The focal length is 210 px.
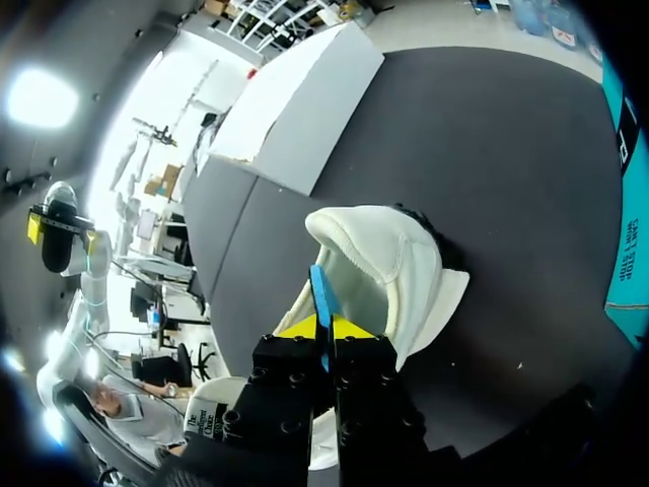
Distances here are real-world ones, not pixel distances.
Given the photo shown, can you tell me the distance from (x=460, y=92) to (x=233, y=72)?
4.705 metres

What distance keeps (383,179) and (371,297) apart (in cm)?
14.5

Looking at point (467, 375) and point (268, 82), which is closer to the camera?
point (467, 375)

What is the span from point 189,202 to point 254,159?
111.3cm

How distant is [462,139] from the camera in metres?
0.166

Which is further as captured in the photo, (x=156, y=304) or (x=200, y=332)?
(x=200, y=332)

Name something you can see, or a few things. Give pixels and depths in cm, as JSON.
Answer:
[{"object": "thin blue insole", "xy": [320, 296], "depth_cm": 11.4}]

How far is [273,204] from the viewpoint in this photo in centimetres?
36.1

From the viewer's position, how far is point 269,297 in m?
0.308

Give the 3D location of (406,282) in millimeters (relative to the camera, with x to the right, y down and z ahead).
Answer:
(36, 20, 92)

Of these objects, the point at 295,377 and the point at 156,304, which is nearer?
the point at 295,377

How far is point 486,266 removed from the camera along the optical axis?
0.135m

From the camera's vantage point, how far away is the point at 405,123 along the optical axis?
0.711 ft

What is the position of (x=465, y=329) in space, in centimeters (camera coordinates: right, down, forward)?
(11.1, 7.1, 13.3)

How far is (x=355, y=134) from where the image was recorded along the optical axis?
268mm

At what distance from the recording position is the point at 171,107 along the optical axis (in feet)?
8.695

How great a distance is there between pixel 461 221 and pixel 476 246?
0.98 inches

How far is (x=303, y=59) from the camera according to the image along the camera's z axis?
0.792 feet
